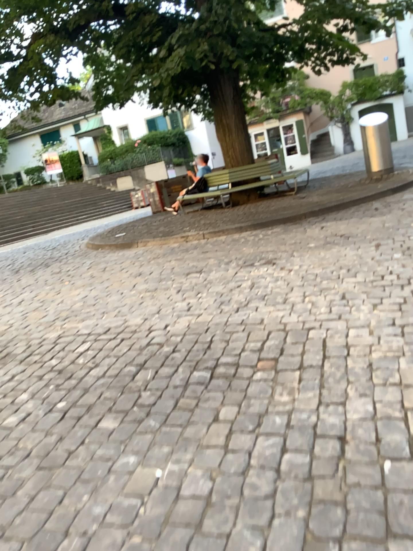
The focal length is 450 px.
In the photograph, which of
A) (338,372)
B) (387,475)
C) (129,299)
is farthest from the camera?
(129,299)

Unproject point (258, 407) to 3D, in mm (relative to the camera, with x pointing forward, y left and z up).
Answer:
(2229, -261, -679)

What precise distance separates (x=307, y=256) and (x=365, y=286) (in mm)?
1189

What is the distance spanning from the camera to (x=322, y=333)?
9.48 feet

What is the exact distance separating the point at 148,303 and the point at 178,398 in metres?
1.82

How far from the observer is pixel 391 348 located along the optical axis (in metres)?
2.51

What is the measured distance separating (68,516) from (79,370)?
1.36 m

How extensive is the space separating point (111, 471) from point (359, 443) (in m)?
1.05

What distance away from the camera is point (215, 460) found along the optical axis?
1.90 m

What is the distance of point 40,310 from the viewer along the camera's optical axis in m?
4.73

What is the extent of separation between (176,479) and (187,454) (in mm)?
160

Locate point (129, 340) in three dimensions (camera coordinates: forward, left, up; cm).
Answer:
(339, 58, -53)

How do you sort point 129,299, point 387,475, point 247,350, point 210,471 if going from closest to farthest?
point 387,475
point 210,471
point 247,350
point 129,299

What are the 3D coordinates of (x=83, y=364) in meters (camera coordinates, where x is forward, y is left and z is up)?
(3.12, 0.84, -0.65)

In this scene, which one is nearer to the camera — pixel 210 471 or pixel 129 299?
pixel 210 471

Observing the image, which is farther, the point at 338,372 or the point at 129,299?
the point at 129,299

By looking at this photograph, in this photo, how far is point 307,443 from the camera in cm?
190

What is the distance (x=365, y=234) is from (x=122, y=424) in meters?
3.63

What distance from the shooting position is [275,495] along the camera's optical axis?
166 cm

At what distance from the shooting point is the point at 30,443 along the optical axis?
2.29m

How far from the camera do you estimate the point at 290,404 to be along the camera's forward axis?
2.19 m

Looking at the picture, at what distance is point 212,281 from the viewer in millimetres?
4430
